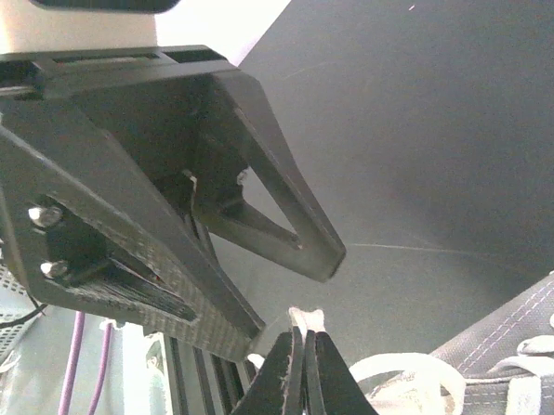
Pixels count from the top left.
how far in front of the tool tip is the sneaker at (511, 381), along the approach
13 millimetres
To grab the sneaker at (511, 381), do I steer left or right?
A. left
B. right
B. right
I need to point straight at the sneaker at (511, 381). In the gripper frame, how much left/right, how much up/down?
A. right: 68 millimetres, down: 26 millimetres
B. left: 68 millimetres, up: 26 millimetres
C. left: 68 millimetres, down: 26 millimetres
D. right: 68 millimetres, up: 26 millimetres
A. right: 68 millimetres, down: 26 millimetres
